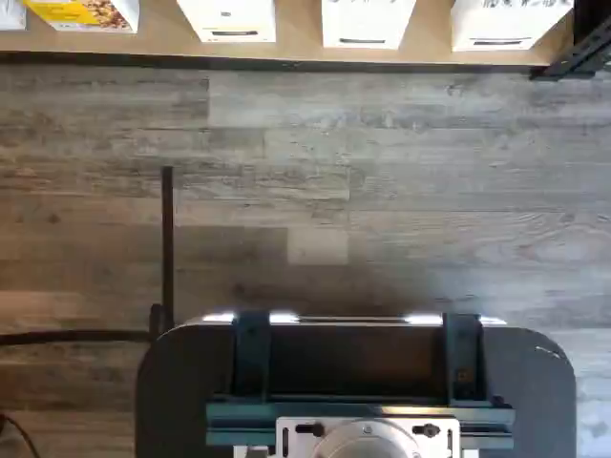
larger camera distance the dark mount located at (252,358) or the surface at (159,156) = the surface at (159,156)
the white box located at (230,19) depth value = 836 millimetres
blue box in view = no
